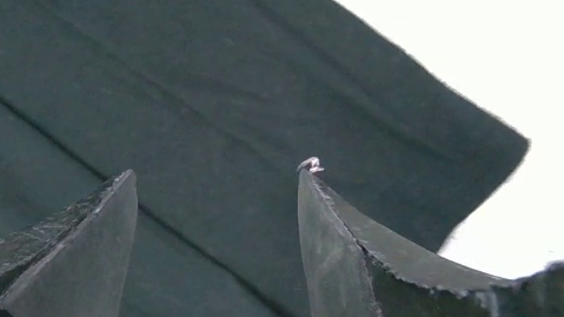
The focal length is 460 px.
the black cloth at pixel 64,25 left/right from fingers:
left by 9.4 centimeters
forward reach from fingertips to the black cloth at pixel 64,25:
13.7 centimeters
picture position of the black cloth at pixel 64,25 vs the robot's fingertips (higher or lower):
higher
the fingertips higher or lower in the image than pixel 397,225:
higher
